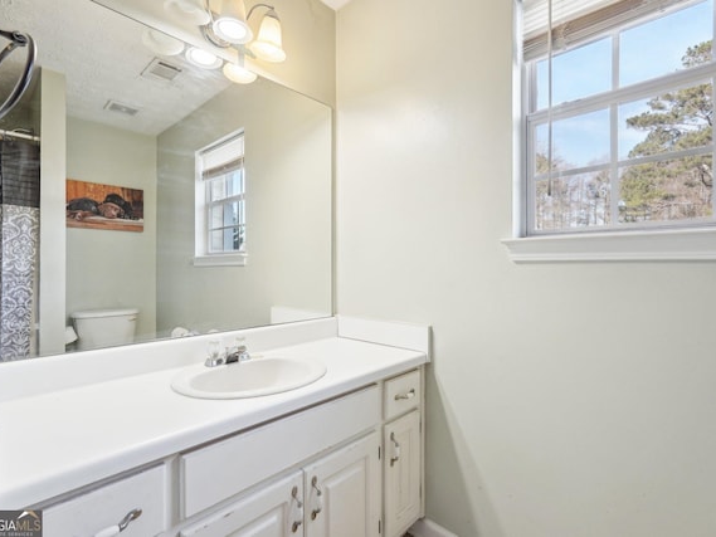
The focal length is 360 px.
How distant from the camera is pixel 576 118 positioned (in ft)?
4.00

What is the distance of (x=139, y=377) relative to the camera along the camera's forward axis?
3.98 ft

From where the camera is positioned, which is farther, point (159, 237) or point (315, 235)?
point (315, 235)

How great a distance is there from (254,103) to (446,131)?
87cm

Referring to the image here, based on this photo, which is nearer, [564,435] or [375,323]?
[564,435]

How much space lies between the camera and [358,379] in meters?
1.20

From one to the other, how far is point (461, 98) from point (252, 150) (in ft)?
3.14

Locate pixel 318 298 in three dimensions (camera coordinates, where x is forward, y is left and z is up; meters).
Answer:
(1.87, 0.20, -0.16)

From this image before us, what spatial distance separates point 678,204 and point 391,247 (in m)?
0.99

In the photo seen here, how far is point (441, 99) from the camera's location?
1466mm

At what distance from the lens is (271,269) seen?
1763 millimetres

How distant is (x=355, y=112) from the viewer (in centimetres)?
181

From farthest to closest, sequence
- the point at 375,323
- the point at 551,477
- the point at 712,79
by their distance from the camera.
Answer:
the point at 375,323 > the point at 551,477 > the point at 712,79

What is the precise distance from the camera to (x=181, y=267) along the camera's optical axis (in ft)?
4.75

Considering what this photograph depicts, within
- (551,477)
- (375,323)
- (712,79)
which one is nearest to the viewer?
(712,79)

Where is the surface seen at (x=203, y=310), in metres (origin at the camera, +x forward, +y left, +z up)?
(1.50, 0.63, -0.17)

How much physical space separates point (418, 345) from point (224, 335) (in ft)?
2.63

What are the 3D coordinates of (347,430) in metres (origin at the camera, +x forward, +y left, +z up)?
(1.19, 0.03, -0.53)

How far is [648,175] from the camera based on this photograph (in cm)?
108

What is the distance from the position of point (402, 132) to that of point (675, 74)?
924 mm

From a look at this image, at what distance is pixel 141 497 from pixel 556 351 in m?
1.20

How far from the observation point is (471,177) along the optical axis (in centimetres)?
138

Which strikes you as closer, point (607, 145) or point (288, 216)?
point (607, 145)
